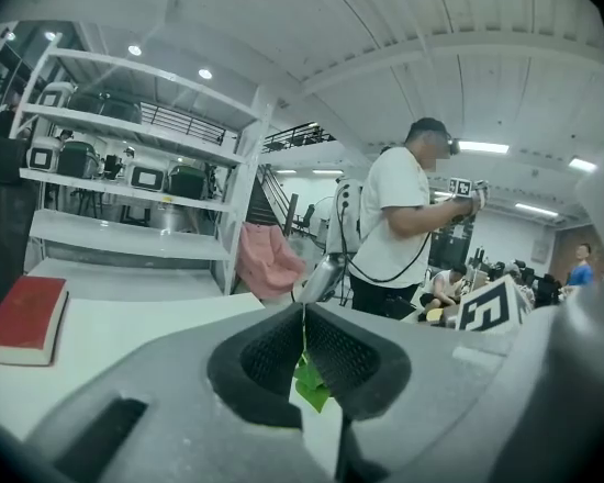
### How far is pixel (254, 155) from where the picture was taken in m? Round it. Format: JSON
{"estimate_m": 1.3}

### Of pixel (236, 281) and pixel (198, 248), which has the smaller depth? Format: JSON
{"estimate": "pixel (198, 248)"}

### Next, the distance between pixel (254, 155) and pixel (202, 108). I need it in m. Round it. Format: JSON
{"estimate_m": 0.7}

